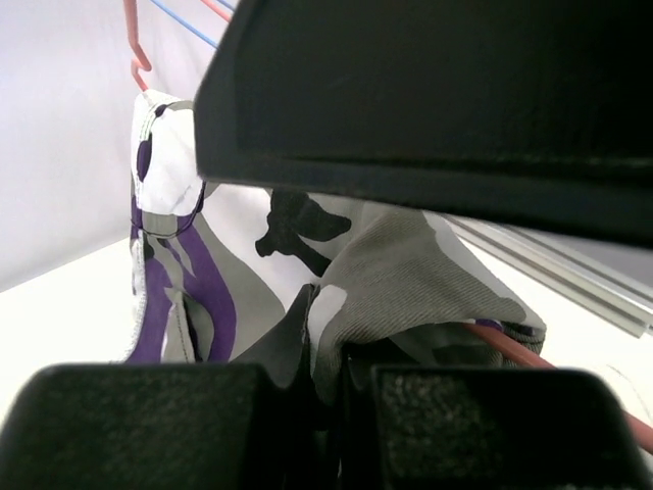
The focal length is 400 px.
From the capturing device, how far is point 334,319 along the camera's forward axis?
97mm

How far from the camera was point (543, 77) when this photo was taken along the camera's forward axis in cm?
4.0

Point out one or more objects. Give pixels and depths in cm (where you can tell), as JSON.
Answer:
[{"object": "patterned trousers", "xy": [408, 277], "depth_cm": 10.5}, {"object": "pink hanger wire", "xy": [531, 357]}]

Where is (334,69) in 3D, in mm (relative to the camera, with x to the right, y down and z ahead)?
(1, -23, 51)

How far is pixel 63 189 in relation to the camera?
21.54 inches

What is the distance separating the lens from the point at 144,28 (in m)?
0.517

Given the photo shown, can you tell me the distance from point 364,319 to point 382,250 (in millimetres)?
25

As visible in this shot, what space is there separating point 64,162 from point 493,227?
582 mm

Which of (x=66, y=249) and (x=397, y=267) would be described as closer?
(x=397, y=267)

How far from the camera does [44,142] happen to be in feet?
1.666

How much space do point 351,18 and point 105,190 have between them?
63.2 centimetres

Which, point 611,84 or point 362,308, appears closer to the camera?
point 611,84

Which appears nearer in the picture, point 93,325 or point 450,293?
point 450,293

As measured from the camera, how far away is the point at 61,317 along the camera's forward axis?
504 millimetres

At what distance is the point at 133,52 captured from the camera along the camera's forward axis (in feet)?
1.711

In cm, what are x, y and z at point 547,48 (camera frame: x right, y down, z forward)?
(2.2, -2.0, 4.0)

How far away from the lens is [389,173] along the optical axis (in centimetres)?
4.9

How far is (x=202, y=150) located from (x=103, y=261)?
1.958 feet
